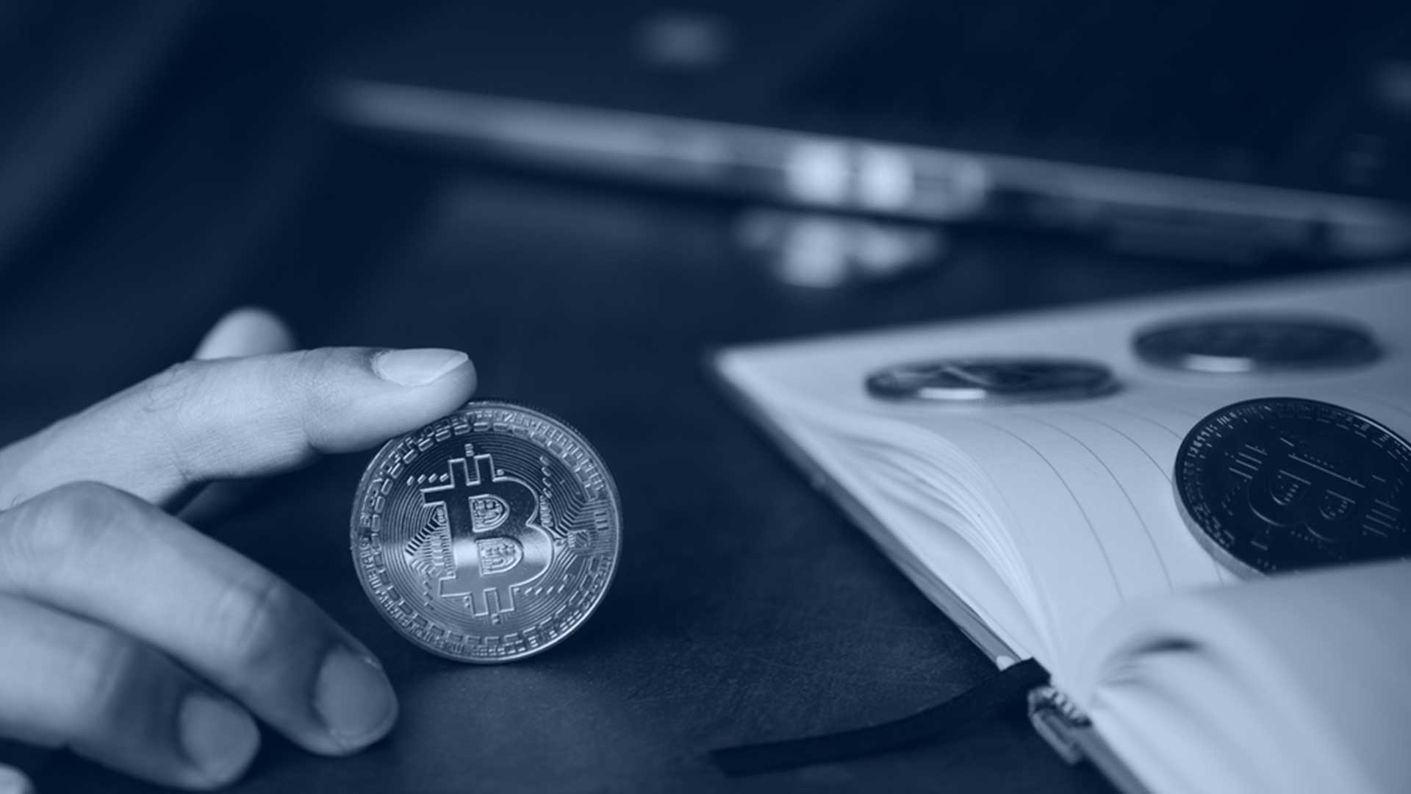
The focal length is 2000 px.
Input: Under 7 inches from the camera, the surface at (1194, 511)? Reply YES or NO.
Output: NO.
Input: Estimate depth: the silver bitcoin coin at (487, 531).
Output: 11.5 inches.
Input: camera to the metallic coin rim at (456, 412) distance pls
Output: 11.4 inches.
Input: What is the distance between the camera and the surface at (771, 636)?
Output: 12.0 inches.
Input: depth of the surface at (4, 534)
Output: 10.8 inches.
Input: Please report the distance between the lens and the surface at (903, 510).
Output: 12.8 inches.
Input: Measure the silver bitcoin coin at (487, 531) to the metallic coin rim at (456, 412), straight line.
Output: 0.7 inches.
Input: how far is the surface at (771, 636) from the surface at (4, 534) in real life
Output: 4.4 inches.
